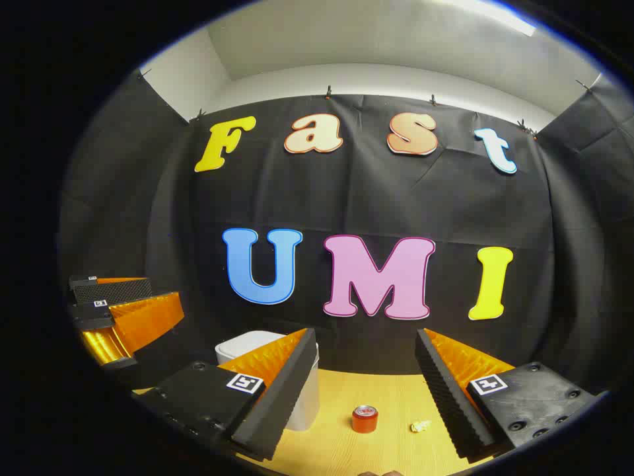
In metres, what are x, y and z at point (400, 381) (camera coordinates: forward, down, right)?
(0.560, 0.603, 0.272)

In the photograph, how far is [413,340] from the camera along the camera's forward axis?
570 mm

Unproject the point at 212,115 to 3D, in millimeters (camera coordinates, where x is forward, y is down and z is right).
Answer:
(870, -754, -631)

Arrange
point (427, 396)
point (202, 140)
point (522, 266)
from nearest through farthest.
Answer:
1. point (427, 396)
2. point (522, 266)
3. point (202, 140)

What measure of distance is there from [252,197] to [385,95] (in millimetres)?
945

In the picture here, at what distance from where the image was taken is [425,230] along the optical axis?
24.01 inches

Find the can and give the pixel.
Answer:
(364,419)

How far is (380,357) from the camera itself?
1.976 ft

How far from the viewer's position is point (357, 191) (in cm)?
68.9

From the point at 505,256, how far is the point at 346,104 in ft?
3.34

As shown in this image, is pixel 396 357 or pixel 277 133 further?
pixel 277 133

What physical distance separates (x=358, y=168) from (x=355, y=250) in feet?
1.09

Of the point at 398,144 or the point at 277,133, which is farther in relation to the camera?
the point at 277,133

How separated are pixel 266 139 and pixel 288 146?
0.13 meters

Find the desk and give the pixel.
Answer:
(345, 449)

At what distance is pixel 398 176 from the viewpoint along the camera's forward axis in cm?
67.1

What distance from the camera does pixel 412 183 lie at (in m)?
0.66

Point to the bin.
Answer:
(246, 345)

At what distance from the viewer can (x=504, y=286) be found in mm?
502

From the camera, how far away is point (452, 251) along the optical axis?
1.887 ft

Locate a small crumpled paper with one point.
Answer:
[421, 426]
